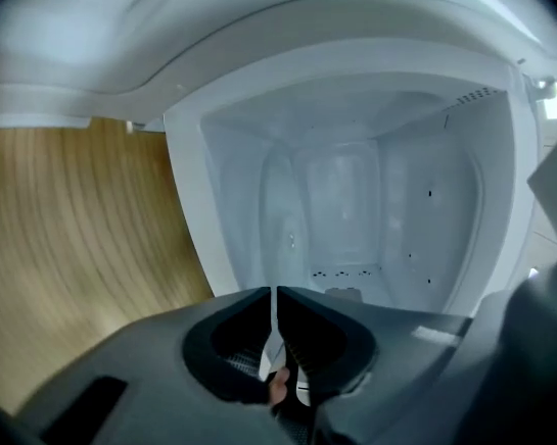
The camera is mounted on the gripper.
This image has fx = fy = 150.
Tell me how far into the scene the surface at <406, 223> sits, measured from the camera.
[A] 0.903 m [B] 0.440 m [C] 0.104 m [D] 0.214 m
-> [D] 0.214 m
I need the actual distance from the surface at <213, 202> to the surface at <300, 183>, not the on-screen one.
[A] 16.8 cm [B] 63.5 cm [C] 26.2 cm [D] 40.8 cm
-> [C] 26.2 cm
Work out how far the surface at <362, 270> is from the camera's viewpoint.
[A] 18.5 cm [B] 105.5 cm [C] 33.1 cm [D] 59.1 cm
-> [C] 33.1 cm
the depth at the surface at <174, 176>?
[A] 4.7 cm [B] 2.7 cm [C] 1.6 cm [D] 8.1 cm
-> [D] 8.1 cm
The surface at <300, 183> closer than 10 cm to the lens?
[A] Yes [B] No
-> [B] No
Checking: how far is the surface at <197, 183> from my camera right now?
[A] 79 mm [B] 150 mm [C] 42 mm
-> [A] 79 mm
